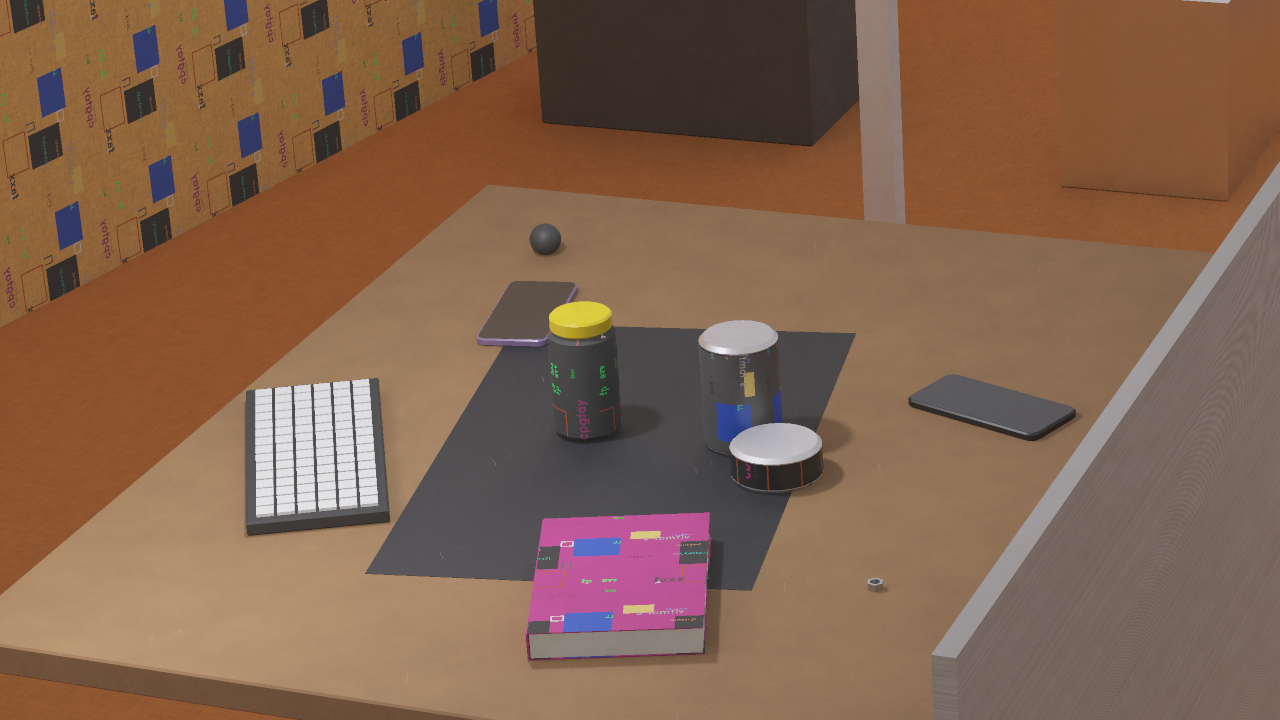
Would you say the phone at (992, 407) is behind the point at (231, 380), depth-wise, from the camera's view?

No

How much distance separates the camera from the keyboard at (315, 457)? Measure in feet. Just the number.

11.7

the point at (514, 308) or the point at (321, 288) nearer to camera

point at (514, 308)

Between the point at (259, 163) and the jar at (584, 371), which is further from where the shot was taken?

point at (259, 163)

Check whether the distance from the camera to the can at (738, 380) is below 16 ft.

Yes

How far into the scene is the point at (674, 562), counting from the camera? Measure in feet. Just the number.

10.8

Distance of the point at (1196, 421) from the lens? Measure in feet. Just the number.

11.5

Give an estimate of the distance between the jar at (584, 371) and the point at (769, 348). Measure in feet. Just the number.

0.6

